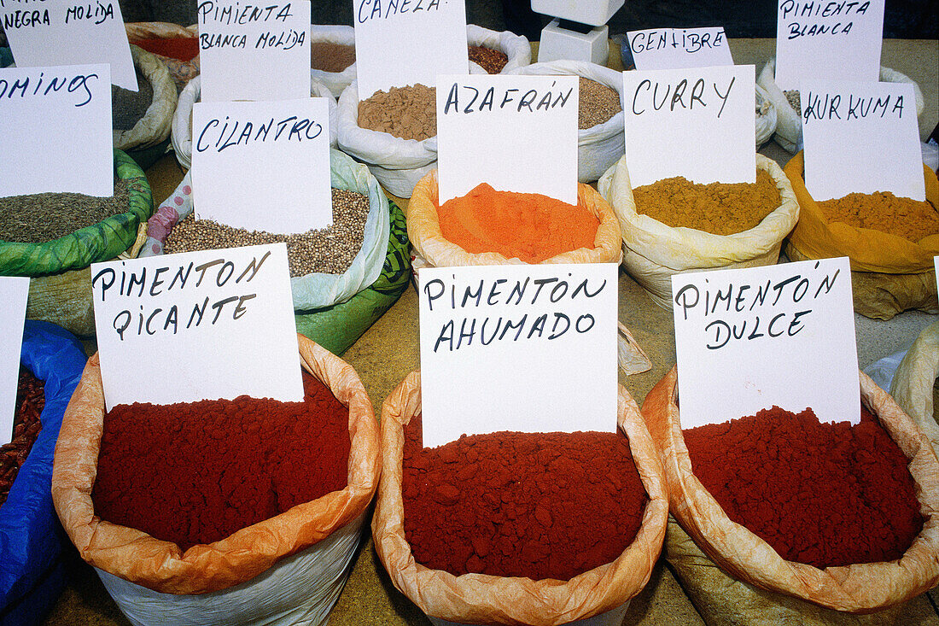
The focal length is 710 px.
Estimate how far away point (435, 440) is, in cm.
77.3
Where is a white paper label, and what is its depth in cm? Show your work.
Pixel: (196, 326)
Opposite edges: (96, 330), (294, 324)
Size in pixels = √((294 - 96)² + (330 - 324)²) = 198 px
True size ≈ 21.3 cm
Distance = focal length · true size / size in pixels = 710 · 21.3 / 198 = 76.4 cm
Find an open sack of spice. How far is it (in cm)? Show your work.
Pixel: (308, 251)
Opposite edges: (148, 232), (387, 240)
Size in pixels = √((387 - 148)² + (240 - 232)²) = 239 px
True size ≈ 33.9 cm
Distance = focal length · true size / size in pixels = 710 · 33.9 / 239 = 100.7 cm
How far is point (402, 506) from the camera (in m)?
0.716
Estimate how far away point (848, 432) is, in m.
0.784
